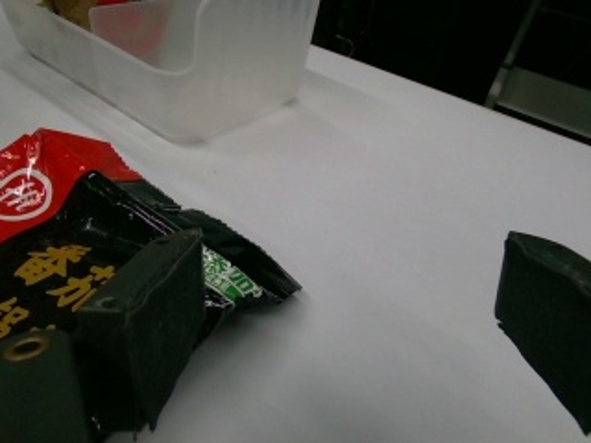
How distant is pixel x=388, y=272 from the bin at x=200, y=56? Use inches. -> 6.1 inches
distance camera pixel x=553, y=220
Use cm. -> 24.7 centimetres
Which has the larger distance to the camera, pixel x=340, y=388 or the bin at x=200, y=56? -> the bin at x=200, y=56
